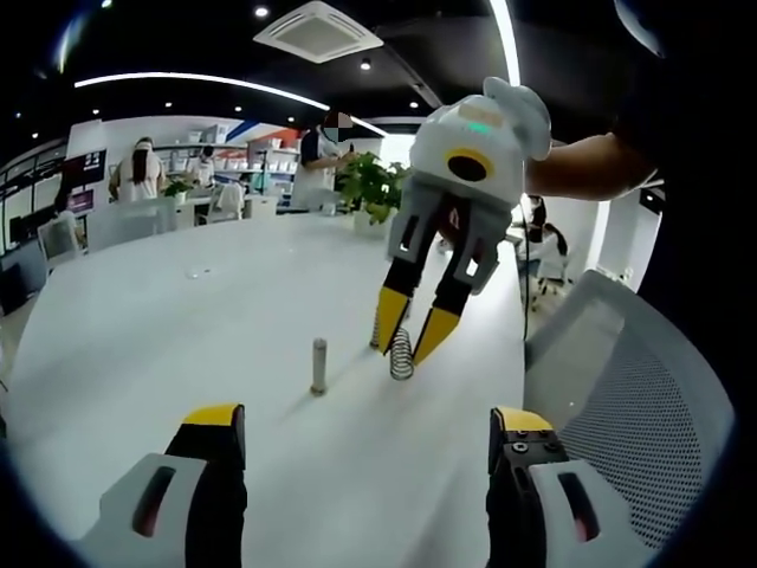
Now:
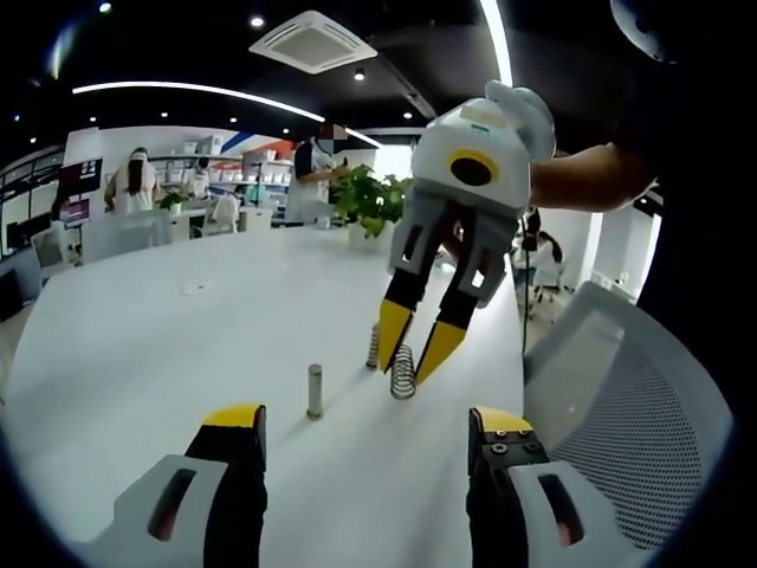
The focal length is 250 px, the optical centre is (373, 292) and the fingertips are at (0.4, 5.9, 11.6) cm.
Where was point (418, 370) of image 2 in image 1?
[415, 353]
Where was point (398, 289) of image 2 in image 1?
[395, 276]
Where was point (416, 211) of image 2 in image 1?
[414, 202]
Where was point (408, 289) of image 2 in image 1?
[405, 276]
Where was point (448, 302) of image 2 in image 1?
[444, 289]
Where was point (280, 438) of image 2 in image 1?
[283, 414]
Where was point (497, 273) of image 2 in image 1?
[490, 263]
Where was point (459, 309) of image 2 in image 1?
[454, 296]
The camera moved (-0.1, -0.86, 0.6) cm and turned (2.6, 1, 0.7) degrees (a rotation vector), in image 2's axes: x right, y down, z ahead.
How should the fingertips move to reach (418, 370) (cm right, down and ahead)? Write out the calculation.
Same point in image 1: (415, 353)
Lens distortion: too large to triangulate
Depth by eye ≈ 16.0 cm
Right of the camera ≈ 3.0 cm
Down from the camera ≈ 5.2 cm
Offset = (right, down, depth) − fingertips = (3.0, 5.2, 16.0) − (0.4, 5.9, 11.6) = (2.6, -0.7, 4.4) cm
Would closing now pinch that exact spot? no
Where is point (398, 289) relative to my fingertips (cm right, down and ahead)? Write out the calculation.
Same point in image 1: (395, 276)
Lens distortion: small
Without the rotation = (395, 276) rotated by (-2.6, -1, -0.7) degrees = (390, 287)
Shift in x = 390 − 398 = -8 px, too small to triangulate
Depth by eye ≈ 16.6 cm
Right of the camera = (x − centre x) × depth ÷ focal length = (398 − 373) × 16.6 ÷ 250 = 1.7 cm
Down from the camera = (y − centre y) × depth ÷ focal length = (289 − 292) × 16.6 ÷ 250 = -0.2 cm
Offset = (right, down, depth) − fingertips = (1.7, -0.2, 16.6) − (0.4, 5.9, 11.6) = (1.3, -6.1, 5.0) cm
Would closing now pinch that exact spot? no
